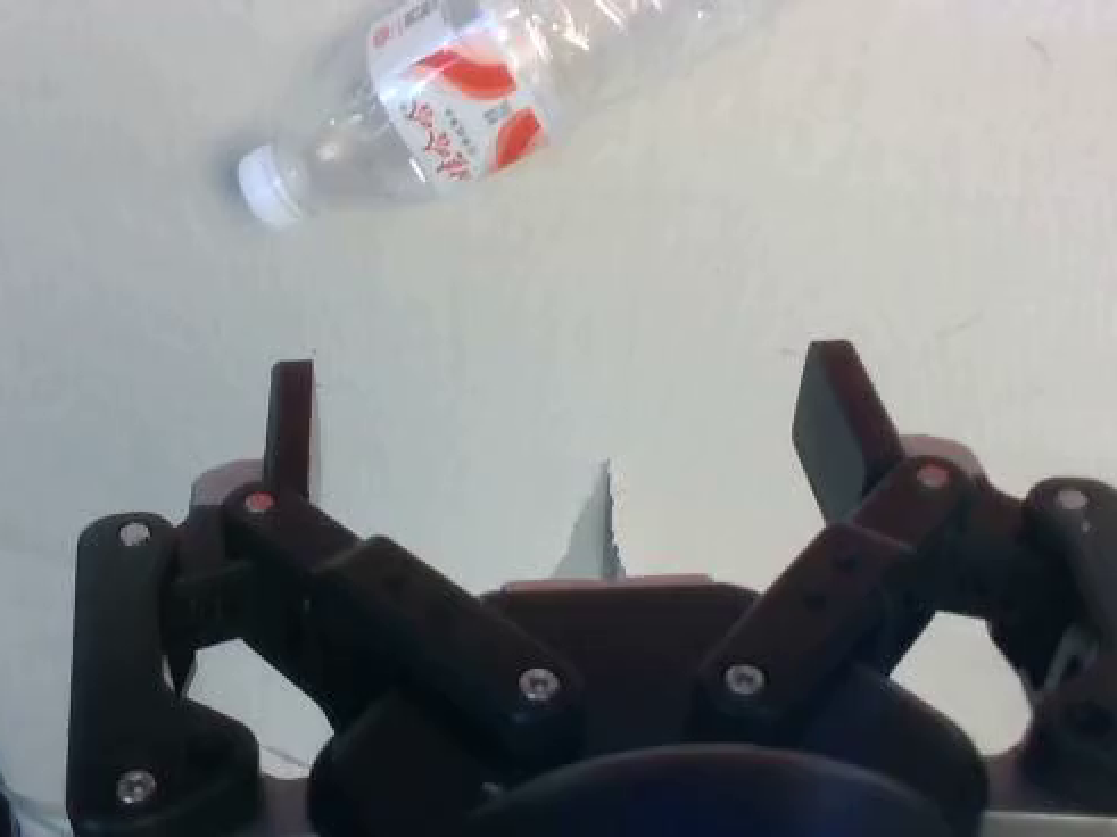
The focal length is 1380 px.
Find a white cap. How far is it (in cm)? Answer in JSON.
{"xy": [265, 187], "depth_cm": 54.1}
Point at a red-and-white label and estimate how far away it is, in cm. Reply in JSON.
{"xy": [462, 112], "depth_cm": 49.9}
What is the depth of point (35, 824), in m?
0.922
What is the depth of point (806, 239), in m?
0.602
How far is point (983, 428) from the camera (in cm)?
67.4
